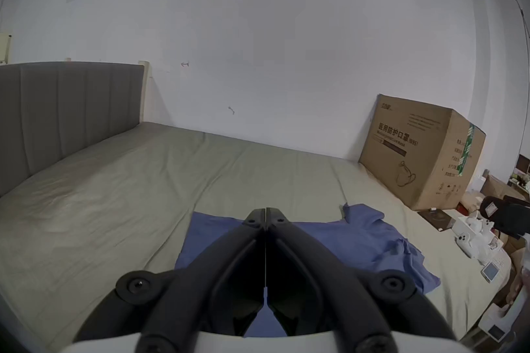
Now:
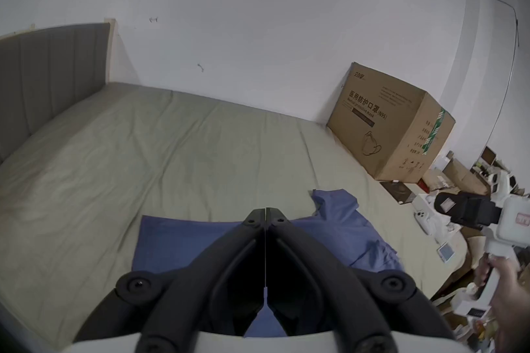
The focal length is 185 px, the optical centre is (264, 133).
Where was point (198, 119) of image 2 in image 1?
[230, 159]
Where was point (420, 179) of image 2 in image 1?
[459, 203]
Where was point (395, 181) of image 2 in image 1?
[433, 209]
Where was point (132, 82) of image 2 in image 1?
[165, 123]
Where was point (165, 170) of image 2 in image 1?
[196, 204]
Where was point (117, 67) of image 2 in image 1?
[151, 108]
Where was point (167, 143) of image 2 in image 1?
[199, 180]
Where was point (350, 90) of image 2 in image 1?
[379, 122]
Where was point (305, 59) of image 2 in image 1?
[331, 97]
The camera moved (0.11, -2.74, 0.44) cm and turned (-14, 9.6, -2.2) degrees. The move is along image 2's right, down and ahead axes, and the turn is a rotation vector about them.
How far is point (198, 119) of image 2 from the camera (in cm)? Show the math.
Same point in image 1: (230, 159)
Lens distortion: small
With the camera's turn undone = (230, 159) rotated by (14, -9.6, 2.2) degrees = (197, 112)
Shift in y = 112 − 119 = -7 px, too small to triangulate
Estimated depth ≈ 77.0 cm
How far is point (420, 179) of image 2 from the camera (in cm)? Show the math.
Same point in image 1: (459, 203)
Lens distortion: too large to triangulate
Estimated depth ≈ 95.1 cm
